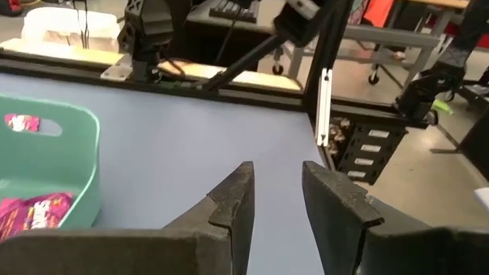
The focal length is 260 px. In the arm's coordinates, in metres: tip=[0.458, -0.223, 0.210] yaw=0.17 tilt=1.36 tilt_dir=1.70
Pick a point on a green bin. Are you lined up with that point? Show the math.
Green bin: pixel (45, 164)
Where the gripper would land if lowered straight down: below the picture
Offset right in the picture ~ -0.235 m
Offset up in the picture ~ 0.162 m
Picture right, in the arm's axes = (cos(yaw), sin(yaw)) = (cos(0.17), sin(0.17)) = (0.986, 0.169)
Picture up, in the arm's axes = (-sin(yaw), cos(yaw)) = (-0.169, 0.986)
Move = offset right * picture right + offset up * picture up = -0.235 * (0.986, 0.169) + 0.162 * (-0.169, 0.986) = (-0.259, 0.120) m
Goal = tip + move = (0.458, -0.223) + (-0.259, 0.120) = (0.199, -0.103) m
Distance to move = sqrt((-0.259)**2 + 0.120**2) = 0.285 m
Lined up (within 0.02 m)? 0.285 >= 0.02, so no
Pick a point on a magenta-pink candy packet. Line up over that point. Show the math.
Magenta-pink candy packet: pixel (37, 212)
Where the gripper would land if lowered straight down: below the picture
Offset right in the picture ~ -0.218 m
Offset up in the picture ~ 0.114 m
Picture right, in the arm's axes = (cos(yaw), sin(yaw)) = (cos(0.17), sin(0.17)) = (0.986, 0.169)
Picture up, in the arm's axes = (-sin(yaw), cos(yaw)) = (-0.169, 0.986)
Move = offset right * picture right + offset up * picture up = -0.218 * (0.986, 0.169) + 0.114 * (-0.169, 0.986) = (-0.234, 0.076) m
Goal = tip + move = (0.458, -0.223) + (-0.234, 0.076) = (0.224, -0.147) m
Distance to move = sqrt((-0.234)**2 + 0.076**2) = 0.246 m
Lined up before the move (within 0.02 m)? 0.246 >= 0.02, so no
